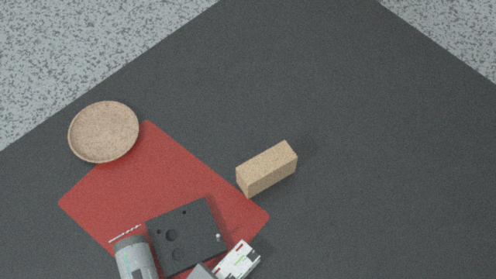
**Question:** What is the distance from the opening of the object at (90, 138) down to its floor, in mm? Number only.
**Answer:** 13

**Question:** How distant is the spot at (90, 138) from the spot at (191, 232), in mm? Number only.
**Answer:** 292

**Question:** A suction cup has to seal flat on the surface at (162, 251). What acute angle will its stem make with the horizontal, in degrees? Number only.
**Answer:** 90

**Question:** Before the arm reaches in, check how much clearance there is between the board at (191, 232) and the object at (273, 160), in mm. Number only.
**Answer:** 69

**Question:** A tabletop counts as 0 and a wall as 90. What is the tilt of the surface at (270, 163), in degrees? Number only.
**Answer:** 0

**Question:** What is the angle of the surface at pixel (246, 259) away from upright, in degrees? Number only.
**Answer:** 90

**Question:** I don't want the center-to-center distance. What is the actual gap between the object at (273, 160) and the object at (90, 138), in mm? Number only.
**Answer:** 215

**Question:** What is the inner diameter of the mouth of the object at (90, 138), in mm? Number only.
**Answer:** 132

